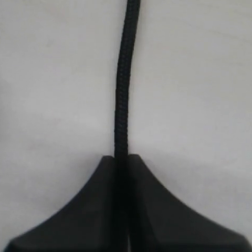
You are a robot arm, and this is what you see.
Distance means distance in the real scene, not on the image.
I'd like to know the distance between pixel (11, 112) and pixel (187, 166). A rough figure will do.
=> That's roughly 86 mm.
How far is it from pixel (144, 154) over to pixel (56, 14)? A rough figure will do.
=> It comes to 84 mm.
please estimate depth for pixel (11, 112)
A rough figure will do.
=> 123 mm or so.
